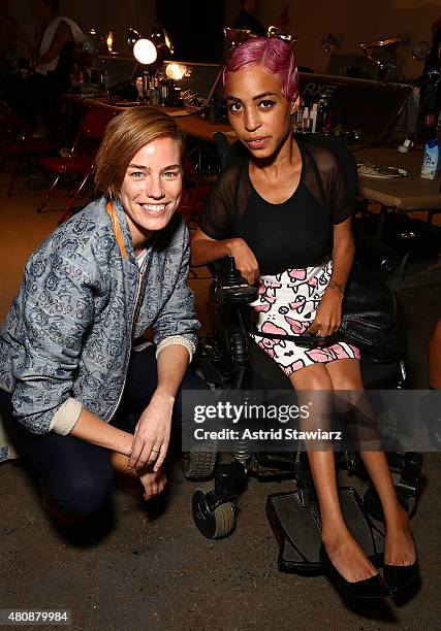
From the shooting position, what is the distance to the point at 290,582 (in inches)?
69.5

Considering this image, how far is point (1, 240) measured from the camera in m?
4.56

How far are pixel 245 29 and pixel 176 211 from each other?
17.5 feet

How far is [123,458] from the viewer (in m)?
1.75

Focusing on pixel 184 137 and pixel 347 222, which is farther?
pixel 347 222

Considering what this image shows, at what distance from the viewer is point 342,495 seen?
2.06 metres

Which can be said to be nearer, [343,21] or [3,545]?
[3,545]

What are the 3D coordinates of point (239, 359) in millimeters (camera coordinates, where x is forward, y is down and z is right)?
(1707, 133, 56)

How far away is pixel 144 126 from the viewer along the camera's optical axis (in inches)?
58.1

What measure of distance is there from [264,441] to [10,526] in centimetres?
90

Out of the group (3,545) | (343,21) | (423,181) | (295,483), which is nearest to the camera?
(3,545)

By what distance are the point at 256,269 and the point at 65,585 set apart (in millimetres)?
1130

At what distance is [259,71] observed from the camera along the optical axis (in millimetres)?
1706

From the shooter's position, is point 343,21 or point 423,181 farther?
point 343,21

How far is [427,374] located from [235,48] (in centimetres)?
193

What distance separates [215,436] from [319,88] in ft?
12.9

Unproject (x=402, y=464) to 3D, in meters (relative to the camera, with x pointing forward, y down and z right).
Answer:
(1.92, 0.51, 0.62)

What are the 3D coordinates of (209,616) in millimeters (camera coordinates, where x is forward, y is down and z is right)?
(1641, 874, -33)

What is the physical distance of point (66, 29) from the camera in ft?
21.3

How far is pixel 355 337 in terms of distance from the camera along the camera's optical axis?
1.96 m

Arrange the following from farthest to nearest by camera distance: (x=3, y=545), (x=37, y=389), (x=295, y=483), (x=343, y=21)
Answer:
(x=343, y=21)
(x=295, y=483)
(x=3, y=545)
(x=37, y=389)

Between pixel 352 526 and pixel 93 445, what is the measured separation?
934mm

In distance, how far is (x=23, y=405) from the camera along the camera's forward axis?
1487 millimetres
